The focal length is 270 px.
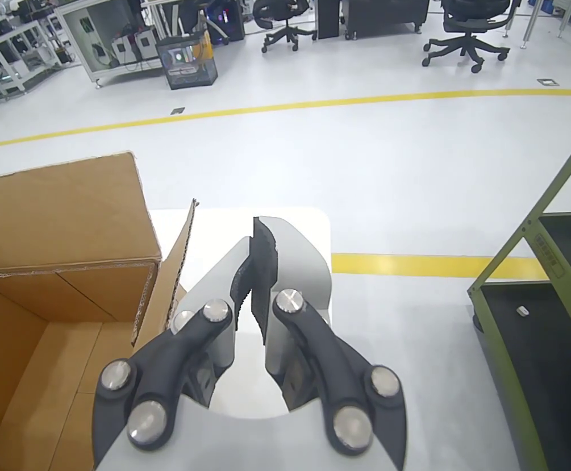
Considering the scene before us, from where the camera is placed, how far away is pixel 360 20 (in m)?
2.89

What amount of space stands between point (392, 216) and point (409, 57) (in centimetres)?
209.5

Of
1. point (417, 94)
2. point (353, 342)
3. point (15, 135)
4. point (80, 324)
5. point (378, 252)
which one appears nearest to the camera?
point (80, 324)

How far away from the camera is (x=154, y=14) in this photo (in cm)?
256.4

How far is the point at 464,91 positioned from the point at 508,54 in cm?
94.5

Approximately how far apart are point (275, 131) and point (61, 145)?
1994 mm

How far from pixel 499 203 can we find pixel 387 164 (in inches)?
22.39

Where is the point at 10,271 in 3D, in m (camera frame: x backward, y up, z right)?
(-0.315, -0.049, -0.371)

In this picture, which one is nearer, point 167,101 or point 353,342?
point 353,342

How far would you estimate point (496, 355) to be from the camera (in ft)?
2.66

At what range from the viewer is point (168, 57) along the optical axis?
258.5 cm

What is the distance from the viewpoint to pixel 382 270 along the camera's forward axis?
45.87 inches

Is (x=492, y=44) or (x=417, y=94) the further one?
(x=492, y=44)

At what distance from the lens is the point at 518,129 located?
1728mm

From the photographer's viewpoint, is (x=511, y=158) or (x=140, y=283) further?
(x=511, y=158)

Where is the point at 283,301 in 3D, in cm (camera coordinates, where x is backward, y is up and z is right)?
(-8.4, -2.1, -0.2)

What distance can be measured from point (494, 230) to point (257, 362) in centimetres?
131.5

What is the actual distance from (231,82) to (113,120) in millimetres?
1224

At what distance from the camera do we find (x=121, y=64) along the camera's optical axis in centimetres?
302.2

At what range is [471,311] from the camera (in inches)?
40.40

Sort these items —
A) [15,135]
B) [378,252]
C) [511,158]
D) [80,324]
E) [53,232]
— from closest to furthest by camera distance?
[53,232]
[80,324]
[378,252]
[511,158]
[15,135]

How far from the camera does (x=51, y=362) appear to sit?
0.38 meters

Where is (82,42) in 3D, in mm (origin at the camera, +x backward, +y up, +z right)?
(-2929, 2345, -2445)
